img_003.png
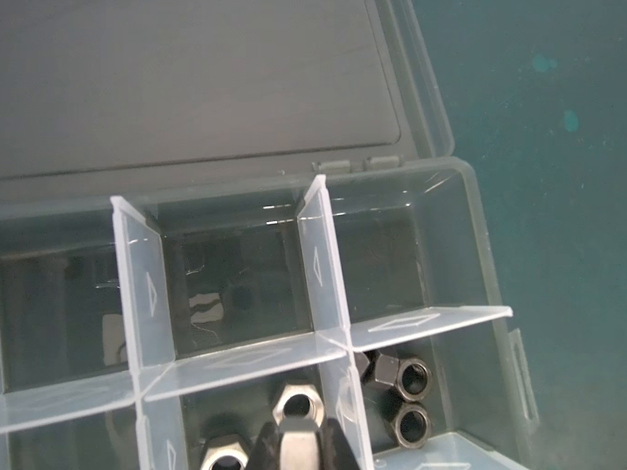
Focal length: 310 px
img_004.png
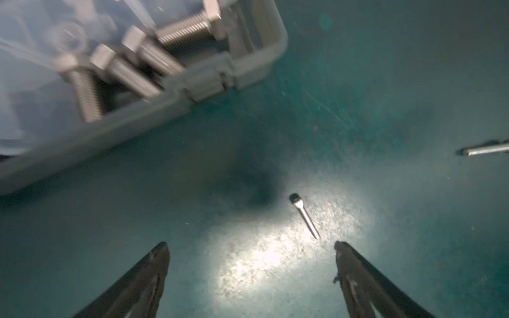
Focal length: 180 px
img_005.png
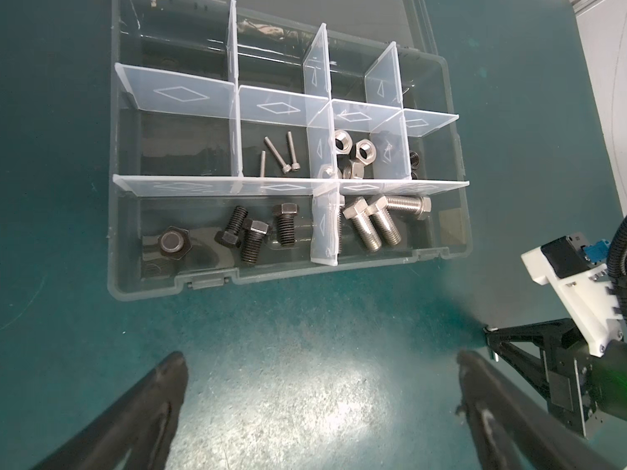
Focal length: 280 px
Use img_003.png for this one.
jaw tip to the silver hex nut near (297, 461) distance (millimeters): 15
